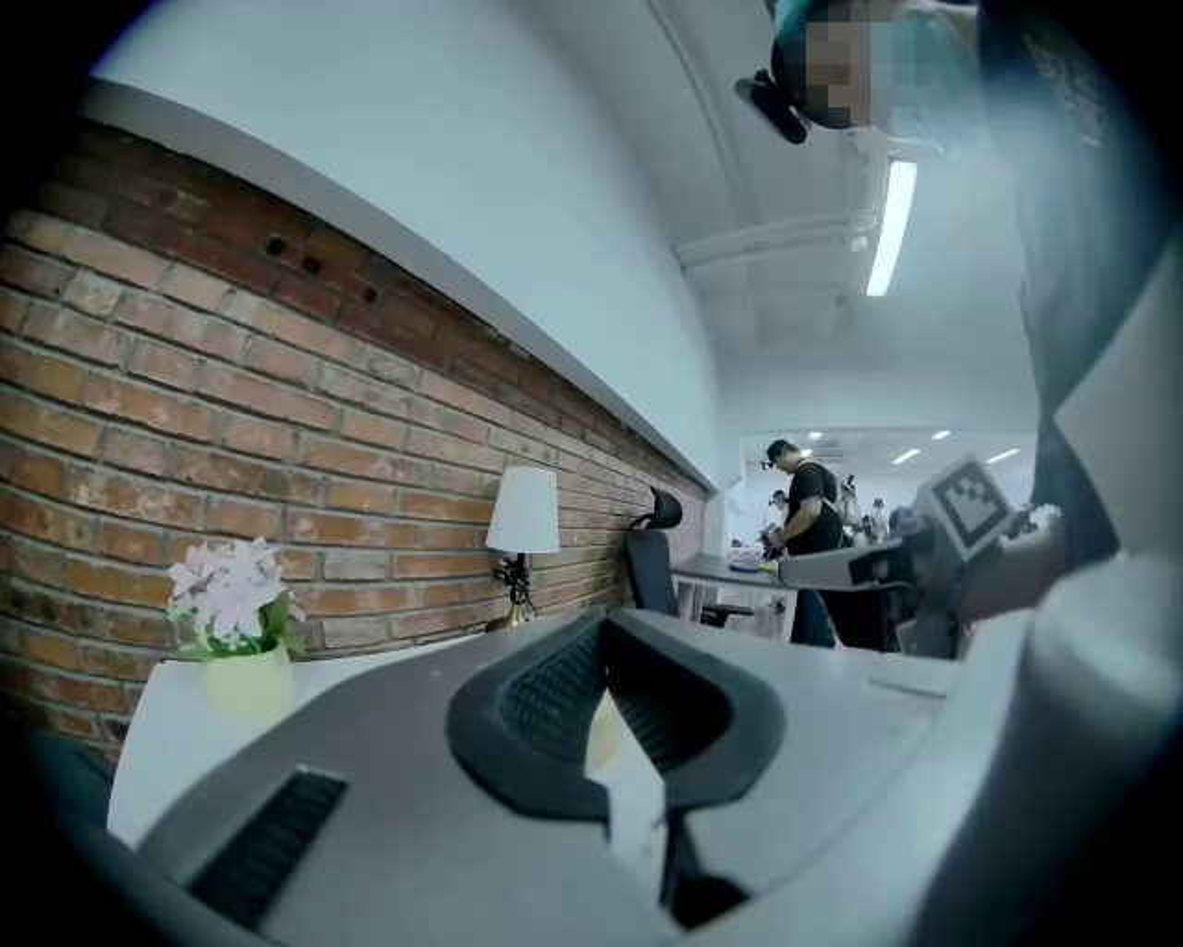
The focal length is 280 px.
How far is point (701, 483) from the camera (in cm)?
269.3
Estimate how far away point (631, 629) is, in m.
0.092
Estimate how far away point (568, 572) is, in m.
0.888
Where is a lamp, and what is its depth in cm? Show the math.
Position in the image: (524, 524)
Endpoints: (492, 548), (559, 548)
Size in the image = 559 - 492 = 67 px
Physical size: about 13.8 cm
Depth = focal length * physical size / size in the image = 280 * 13.8 / 67 = 57.7 cm
